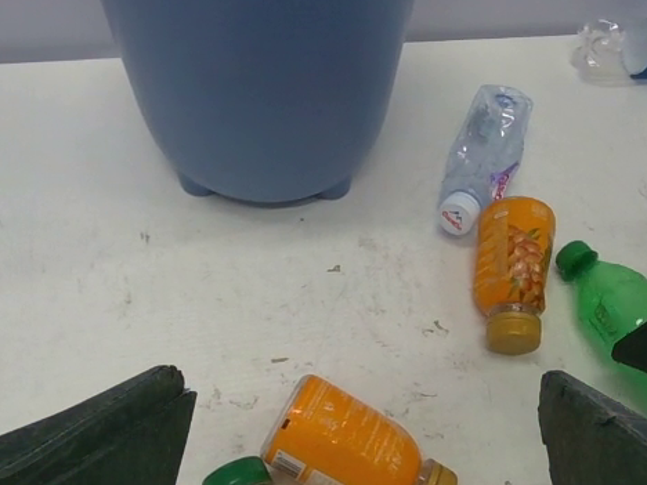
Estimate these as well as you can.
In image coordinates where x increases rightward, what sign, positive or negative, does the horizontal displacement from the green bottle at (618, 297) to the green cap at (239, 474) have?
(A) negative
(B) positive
A
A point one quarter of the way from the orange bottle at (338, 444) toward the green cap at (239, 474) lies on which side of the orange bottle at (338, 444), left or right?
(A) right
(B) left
B
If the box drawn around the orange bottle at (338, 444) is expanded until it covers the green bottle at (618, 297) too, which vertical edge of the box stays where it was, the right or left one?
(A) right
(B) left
B
